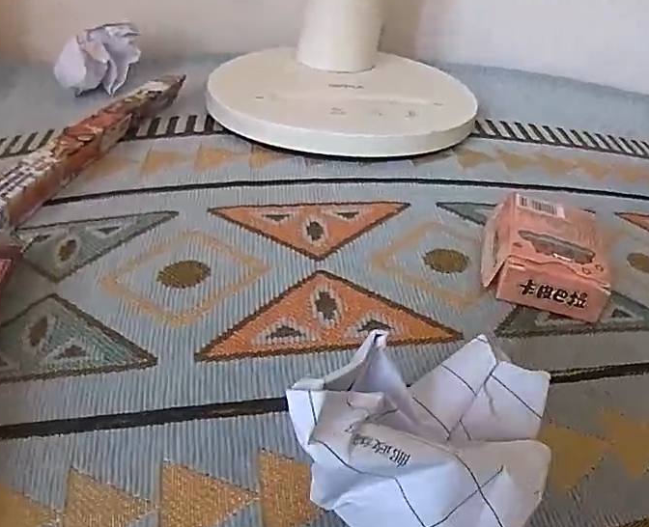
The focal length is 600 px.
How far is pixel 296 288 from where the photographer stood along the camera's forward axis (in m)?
0.209

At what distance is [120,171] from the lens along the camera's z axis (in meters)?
0.274

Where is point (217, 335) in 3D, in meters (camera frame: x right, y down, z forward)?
(-0.034, 0.022, 0.187)

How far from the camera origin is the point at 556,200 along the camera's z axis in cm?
28.5

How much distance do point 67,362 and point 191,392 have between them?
0.146 ft

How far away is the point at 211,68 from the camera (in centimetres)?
39.0

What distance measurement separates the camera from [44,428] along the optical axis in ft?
0.503

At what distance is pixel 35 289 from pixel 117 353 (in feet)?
0.173

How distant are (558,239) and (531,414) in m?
0.096

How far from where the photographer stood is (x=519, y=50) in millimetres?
445

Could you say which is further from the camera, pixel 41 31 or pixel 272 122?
pixel 41 31

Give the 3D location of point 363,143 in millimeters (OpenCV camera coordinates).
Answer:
(17, -58, 284)

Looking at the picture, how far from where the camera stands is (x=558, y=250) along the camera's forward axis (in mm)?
208

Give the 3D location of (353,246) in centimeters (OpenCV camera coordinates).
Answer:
(1.1, -0.7, 23.2)

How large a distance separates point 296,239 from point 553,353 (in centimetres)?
10.6

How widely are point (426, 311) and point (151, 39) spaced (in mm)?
316

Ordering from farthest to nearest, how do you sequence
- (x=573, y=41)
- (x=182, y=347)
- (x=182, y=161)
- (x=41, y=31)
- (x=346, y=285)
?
(x=573, y=41), (x=41, y=31), (x=182, y=161), (x=346, y=285), (x=182, y=347)

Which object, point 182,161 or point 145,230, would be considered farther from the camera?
point 182,161

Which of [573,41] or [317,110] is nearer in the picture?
[317,110]

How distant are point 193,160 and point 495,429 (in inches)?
8.02

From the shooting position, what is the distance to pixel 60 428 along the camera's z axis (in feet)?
0.506

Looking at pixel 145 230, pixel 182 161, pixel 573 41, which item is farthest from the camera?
pixel 573 41

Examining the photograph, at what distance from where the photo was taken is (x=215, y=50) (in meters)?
0.415
